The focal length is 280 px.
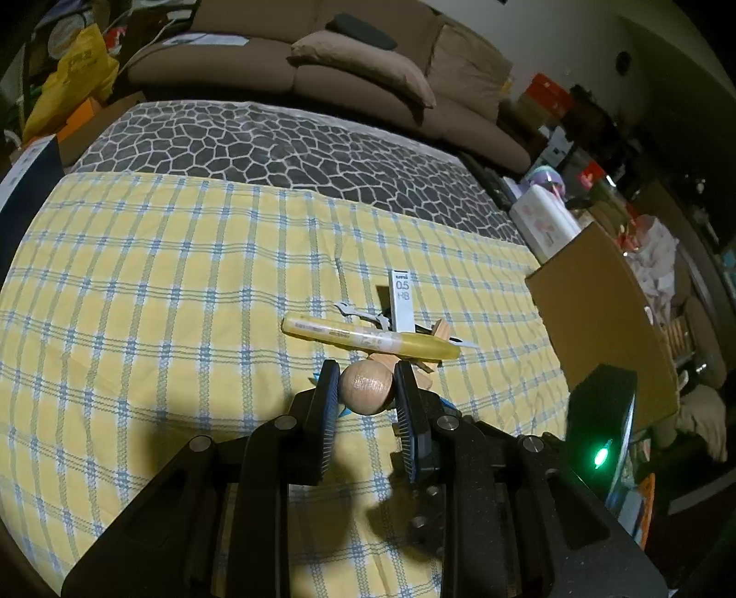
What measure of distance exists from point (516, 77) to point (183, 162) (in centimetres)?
232.4

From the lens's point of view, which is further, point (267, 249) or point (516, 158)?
point (516, 158)

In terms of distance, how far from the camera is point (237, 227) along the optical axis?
0.234m

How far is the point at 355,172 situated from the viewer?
1.208 feet

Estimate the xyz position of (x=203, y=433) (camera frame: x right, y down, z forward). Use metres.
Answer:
(-0.100, 0.084, 0.139)

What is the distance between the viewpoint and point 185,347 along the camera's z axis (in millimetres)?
163

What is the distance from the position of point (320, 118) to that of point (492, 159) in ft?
3.460

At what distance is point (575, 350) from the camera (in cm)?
31.1

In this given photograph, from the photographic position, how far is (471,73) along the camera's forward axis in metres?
1.142

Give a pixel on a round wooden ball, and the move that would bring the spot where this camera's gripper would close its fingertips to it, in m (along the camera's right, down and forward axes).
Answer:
(367, 385), offset (0.001, 0.000, -0.023)

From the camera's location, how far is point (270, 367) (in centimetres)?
18.1

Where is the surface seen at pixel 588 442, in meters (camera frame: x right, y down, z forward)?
(0.086, 0.056, 0.073)

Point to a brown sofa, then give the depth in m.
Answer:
[337,86], 0.735 m

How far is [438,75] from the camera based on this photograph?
3.757 ft

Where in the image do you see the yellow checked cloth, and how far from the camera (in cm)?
[138,299], 16.2 cm

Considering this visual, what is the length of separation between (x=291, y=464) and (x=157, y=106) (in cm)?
53.2

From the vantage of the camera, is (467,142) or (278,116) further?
(467,142)

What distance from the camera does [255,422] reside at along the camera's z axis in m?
0.158

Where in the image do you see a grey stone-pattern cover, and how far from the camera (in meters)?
(276, 143), 0.333 meters

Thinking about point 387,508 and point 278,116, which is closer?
point 387,508

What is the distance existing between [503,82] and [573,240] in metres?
1.659
